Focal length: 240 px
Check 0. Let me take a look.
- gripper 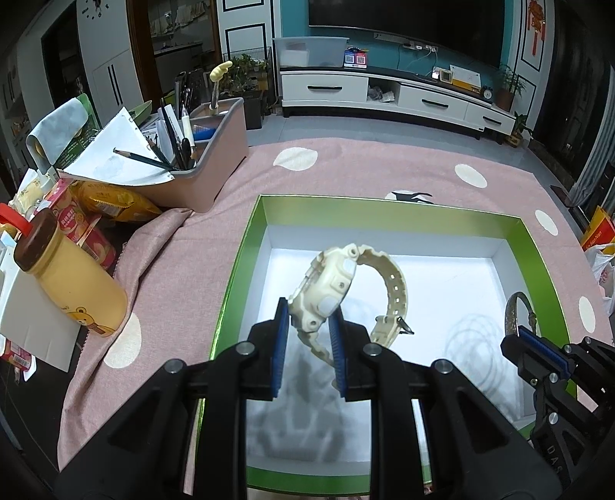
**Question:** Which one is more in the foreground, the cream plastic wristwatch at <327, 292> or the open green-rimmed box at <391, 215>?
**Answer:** the cream plastic wristwatch

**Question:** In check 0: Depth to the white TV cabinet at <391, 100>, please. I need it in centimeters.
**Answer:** 142.7 cm

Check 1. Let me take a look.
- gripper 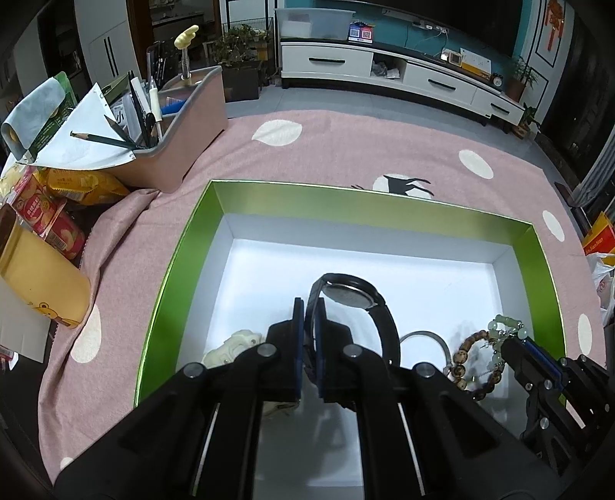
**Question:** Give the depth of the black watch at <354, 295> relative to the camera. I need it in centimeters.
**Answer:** 11.8 cm

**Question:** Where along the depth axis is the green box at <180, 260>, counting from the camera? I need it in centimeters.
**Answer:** 12.3 cm

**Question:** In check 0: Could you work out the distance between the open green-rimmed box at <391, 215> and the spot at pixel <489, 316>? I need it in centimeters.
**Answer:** 15.5 cm

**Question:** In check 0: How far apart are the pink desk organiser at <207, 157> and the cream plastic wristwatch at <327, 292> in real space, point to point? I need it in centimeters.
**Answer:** 24.6 cm

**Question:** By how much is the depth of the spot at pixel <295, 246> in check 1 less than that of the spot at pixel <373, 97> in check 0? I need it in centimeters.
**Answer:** 122.5 cm

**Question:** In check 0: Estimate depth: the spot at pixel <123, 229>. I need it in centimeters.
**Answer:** 27.3 cm

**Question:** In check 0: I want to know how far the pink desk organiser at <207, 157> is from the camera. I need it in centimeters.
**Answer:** 26.1 cm

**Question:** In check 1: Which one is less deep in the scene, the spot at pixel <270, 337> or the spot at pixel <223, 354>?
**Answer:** the spot at pixel <270, 337>

